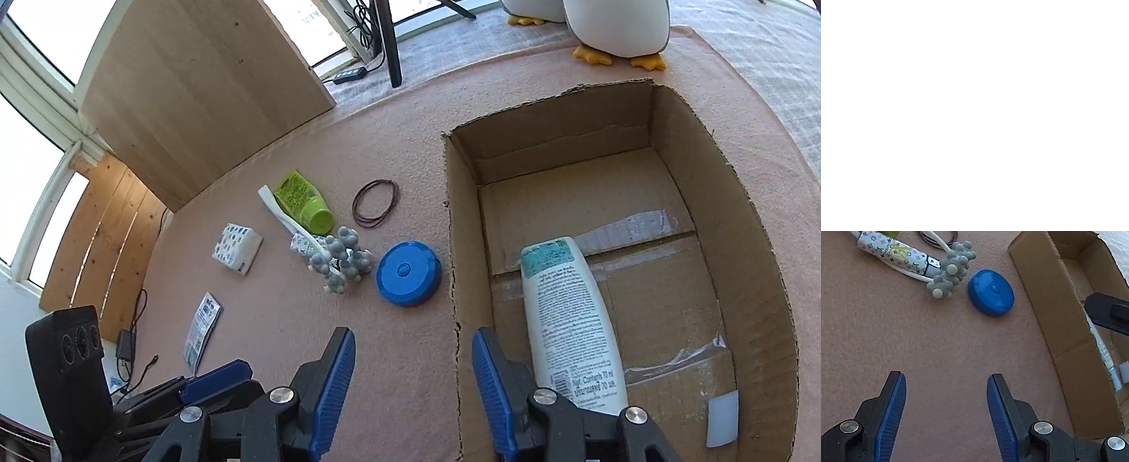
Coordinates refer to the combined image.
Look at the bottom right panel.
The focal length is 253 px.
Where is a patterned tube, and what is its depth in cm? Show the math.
Position in the image: (895, 251)
Edges: (892, 268), (904, 243)
Size in pixels = √((904 - 892)² + (268 - 243)²) = 28 px
Real size ≈ 2.5 cm
Distance from the camera = focal length × real size / size in pixels = 253 × 2.5 / 28 = 22.6 cm
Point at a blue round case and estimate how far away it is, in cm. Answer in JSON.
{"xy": [990, 298], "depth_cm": 23.8}
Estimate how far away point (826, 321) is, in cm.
17.5
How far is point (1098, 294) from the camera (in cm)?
15.6
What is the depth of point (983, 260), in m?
0.279
